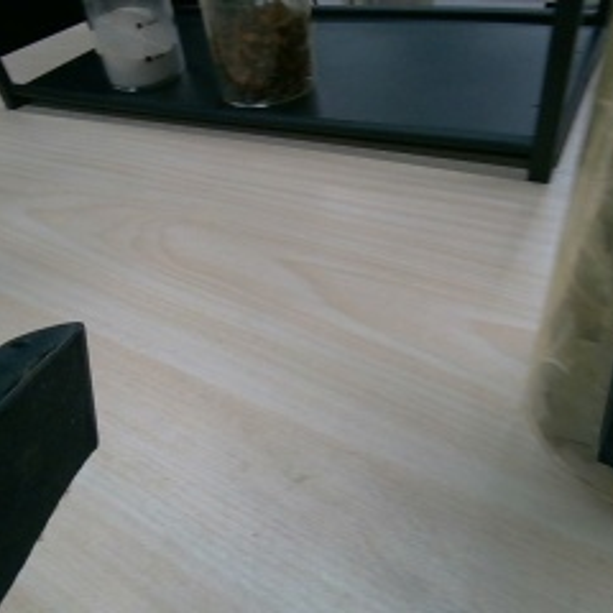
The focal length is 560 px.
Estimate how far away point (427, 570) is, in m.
0.141
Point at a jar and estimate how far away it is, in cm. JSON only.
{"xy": [259, 29], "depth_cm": 31.7}
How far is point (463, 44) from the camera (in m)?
0.379
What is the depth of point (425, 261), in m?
0.229
